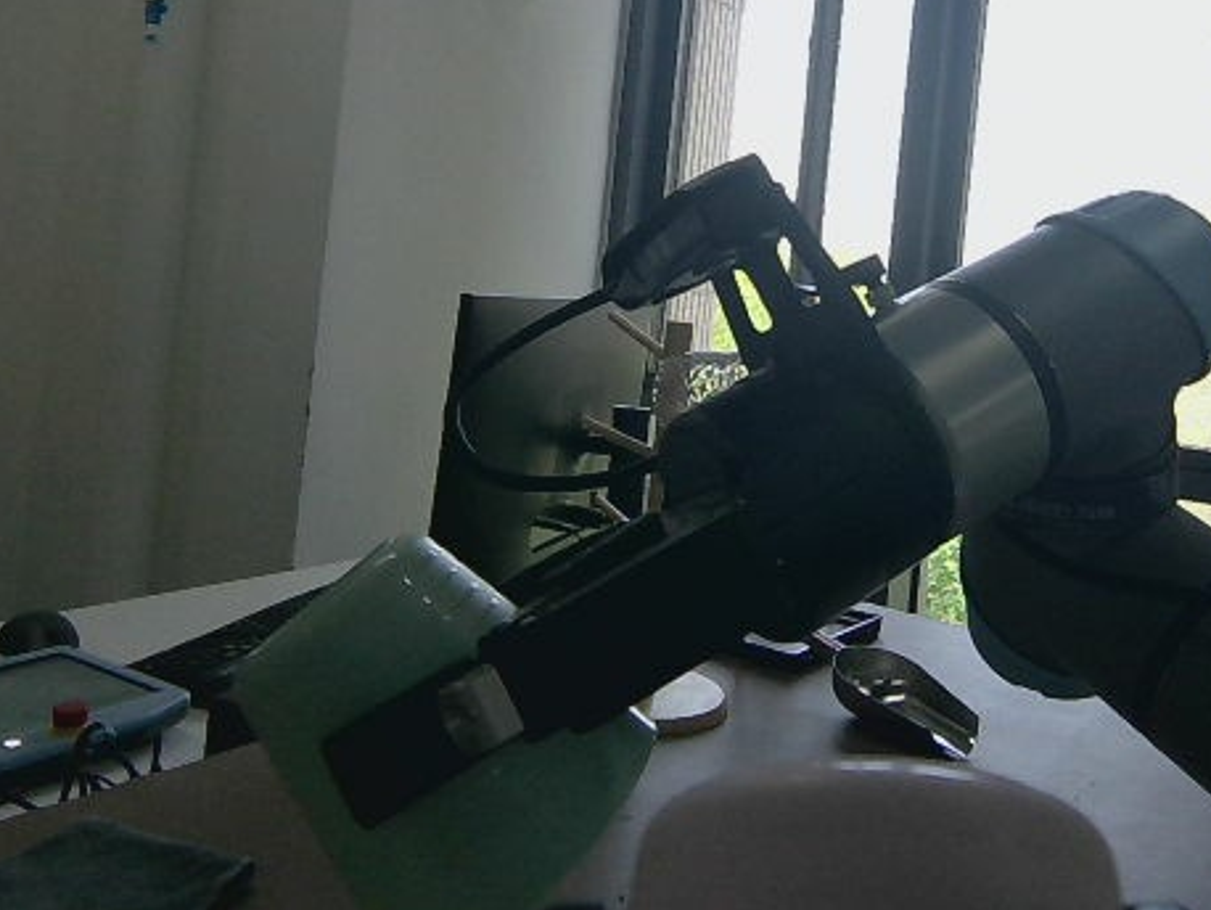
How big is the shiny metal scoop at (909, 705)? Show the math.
Actual span: about 14.8 cm
Opposite edges: (836, 656), (971, 746)
Span in the image = sqrt((971 - 836)^2 + (746 - 656)^2) = 162 px
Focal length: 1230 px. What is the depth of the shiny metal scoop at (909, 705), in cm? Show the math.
Distance from the camera = focal length * actual span / span in the image = 1230 * 14.8 / 162 = 112.4 cm
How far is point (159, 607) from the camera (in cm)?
153.4
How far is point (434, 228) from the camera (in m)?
2.685
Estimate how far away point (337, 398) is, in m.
2.476
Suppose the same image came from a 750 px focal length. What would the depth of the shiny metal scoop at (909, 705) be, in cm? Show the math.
Distance from the camera = focal length * actual span / span in the image = 750 * 14.8 / 162 = 68.5 cm
